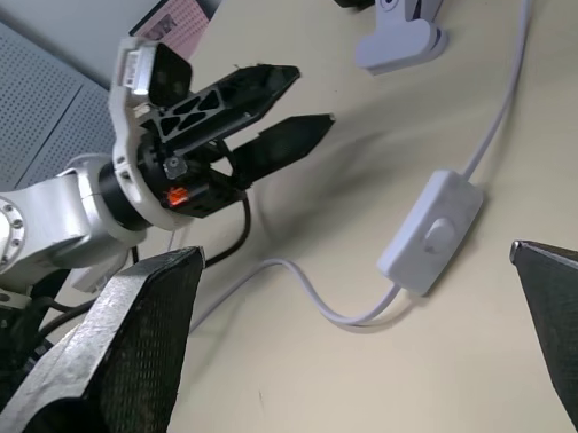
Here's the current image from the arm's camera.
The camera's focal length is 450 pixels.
### dist the surface at (186, 180) to the surface at (452, 10)?
a: 98.5 centimetres
b: 46.3 centimetres
c: 209.7 centimetres
d: 21.7 centimetres
d

### dist the surface at (166, 62) to the surface at (396, 112)?
a: 15.0 centimetres
b: 7.0 centimetres
c: 31.9 centimetres
d: 68.2 centimetres
a

### dist the surface at (544, 44) to the surface at (383, 336)?
a: 9.4 centimetres
b: 17.8 centimetres
b

### the camera and the surface at (166, 62) less than 10 centimetres apart?
a: Yes
b: No
b

